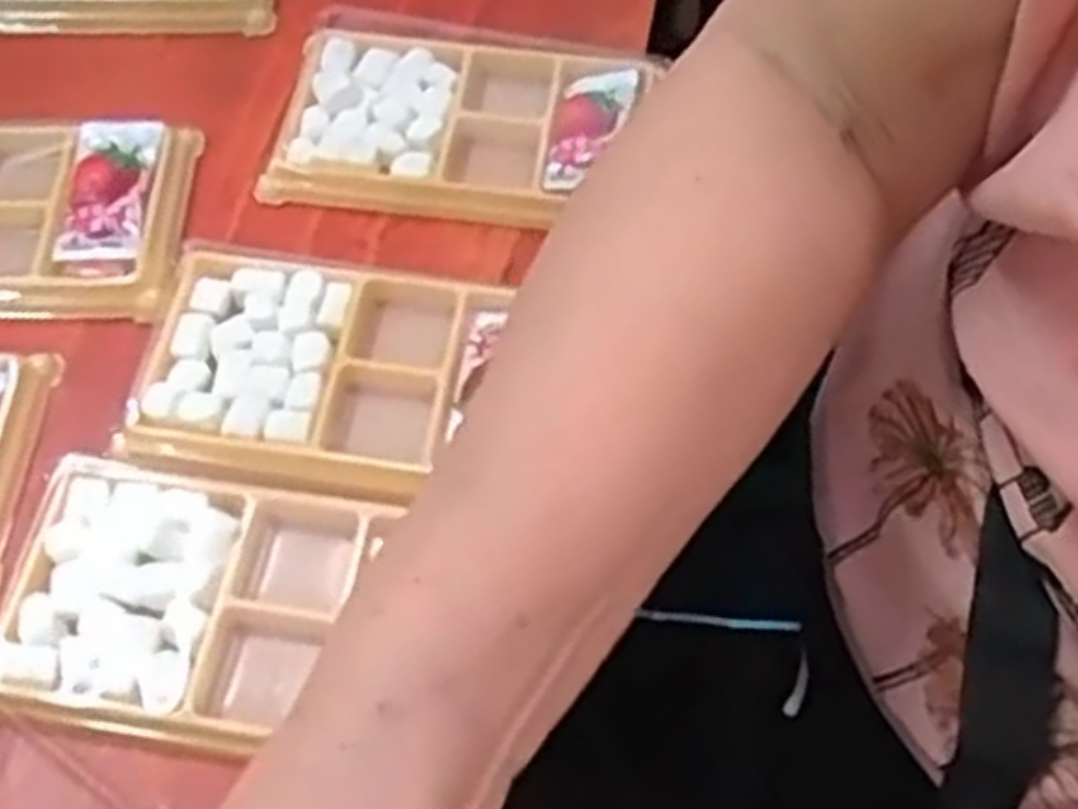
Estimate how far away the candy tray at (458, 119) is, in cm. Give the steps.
Opposite edges: (255, 196), (658, 63)
Physical size ≈ 15.3 cm
Size in the image = √((658 - 255)² + (196 - 63)²) = 424 px
Focal length ≈ 1240 px
Depth = focal length · physical size / size in the image = 1240 · 15.3 / 424 = 44.7 cm
